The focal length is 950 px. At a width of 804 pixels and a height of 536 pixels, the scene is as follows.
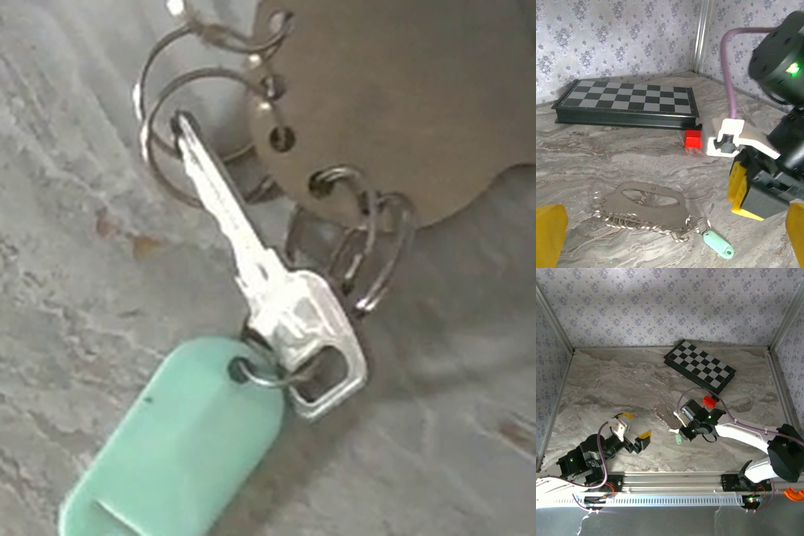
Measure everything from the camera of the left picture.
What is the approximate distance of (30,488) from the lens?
15.8 centimetres

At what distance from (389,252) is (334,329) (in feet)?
0.06

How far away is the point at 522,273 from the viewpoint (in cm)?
15.2

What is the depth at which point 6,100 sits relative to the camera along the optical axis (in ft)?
0.53

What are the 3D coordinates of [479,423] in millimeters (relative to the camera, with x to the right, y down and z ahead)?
(34, 25, 151)

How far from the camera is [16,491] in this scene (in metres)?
0.16

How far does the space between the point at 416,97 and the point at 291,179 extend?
24 millimetres

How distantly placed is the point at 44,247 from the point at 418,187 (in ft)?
0.21

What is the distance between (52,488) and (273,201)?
6.1 centimetres

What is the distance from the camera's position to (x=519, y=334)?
151mm

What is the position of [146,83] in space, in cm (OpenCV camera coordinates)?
(-2.0, -3.1, 15.9)

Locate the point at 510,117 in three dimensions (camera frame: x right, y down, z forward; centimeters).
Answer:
(3.8, -2.4, 15.2)

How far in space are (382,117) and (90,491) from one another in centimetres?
7.7

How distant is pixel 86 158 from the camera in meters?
0.16

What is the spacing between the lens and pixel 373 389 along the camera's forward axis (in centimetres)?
15.3

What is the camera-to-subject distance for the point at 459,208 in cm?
15.3

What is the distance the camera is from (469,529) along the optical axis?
15.1cm

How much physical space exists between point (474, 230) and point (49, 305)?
71 mm
